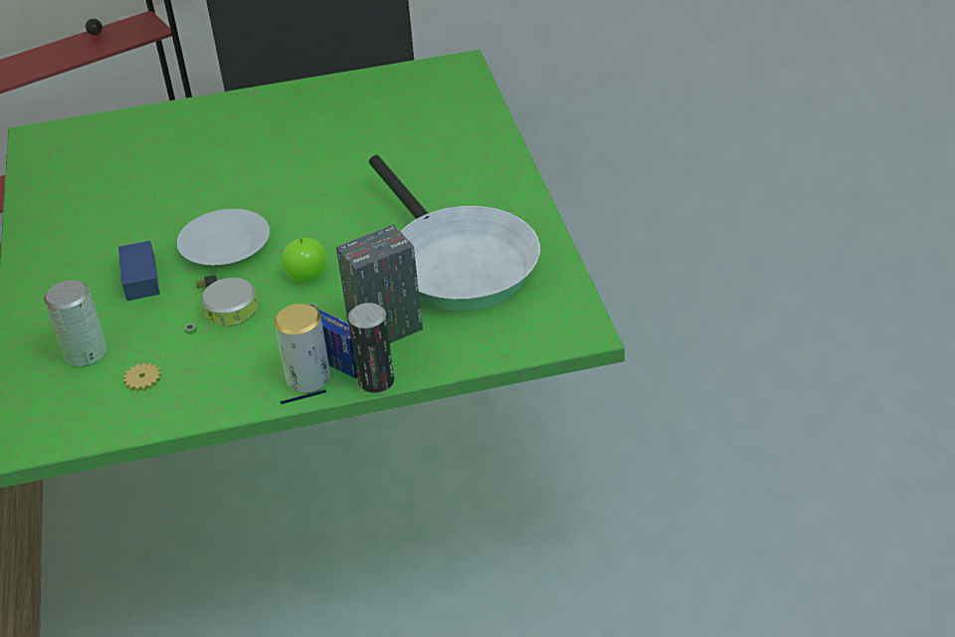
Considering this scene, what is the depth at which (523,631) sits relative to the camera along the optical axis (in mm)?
2365

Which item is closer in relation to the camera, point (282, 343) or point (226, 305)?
point (282, 343)

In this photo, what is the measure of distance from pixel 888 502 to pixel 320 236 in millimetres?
1184

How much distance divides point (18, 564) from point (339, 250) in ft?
2.952

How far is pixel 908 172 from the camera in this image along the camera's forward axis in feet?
10.984

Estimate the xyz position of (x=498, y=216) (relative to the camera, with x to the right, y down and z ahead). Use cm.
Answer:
(3.5, -16.8, 220.9)

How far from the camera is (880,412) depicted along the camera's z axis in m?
2.723

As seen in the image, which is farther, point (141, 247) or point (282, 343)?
point (141, 247)

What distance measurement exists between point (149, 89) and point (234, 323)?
1.984m

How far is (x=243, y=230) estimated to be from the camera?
89.55 inches

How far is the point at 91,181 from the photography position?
95.30 inches

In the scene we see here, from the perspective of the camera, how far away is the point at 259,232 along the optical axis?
2254mm

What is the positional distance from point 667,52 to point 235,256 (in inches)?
78.97

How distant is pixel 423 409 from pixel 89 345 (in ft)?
3.049

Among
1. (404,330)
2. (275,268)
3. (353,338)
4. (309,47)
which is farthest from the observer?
(309,47)

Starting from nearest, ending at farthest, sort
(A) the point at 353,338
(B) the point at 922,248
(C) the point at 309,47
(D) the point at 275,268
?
1. (A) the point at 353,338
2. (D) the point at 275,268
3. (C) the point at 309,47
4. (B) the point at 922,248

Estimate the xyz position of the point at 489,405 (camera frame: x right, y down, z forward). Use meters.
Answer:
(0.026, 0.181, 2.801)

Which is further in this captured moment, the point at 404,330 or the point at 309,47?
the point at 309,47

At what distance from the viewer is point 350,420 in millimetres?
2791

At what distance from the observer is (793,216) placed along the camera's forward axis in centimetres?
323.8

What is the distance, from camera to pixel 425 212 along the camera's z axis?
221.5 cm

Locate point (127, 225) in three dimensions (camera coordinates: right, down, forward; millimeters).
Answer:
(-601, -160, 2312)

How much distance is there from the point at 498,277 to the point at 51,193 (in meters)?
0.850
